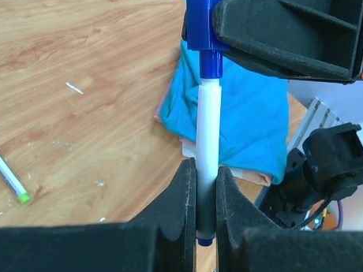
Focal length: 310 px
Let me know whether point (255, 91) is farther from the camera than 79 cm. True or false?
False.
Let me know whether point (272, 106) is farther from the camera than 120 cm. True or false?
False.
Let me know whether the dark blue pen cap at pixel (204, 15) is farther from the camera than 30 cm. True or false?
False.
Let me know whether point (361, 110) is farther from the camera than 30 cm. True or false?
True.
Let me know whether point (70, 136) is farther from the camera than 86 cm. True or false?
False.
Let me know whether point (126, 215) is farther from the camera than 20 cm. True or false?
True.
